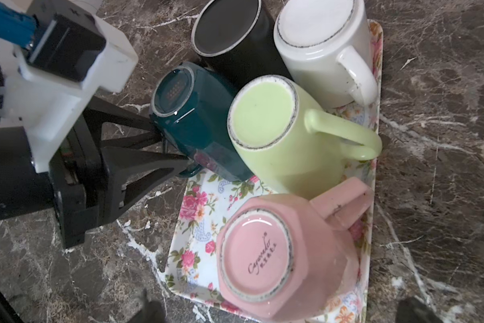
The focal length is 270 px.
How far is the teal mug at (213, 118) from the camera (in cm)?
23.6
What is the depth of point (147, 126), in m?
0.249
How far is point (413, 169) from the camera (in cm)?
24.2
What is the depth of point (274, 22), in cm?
26.0
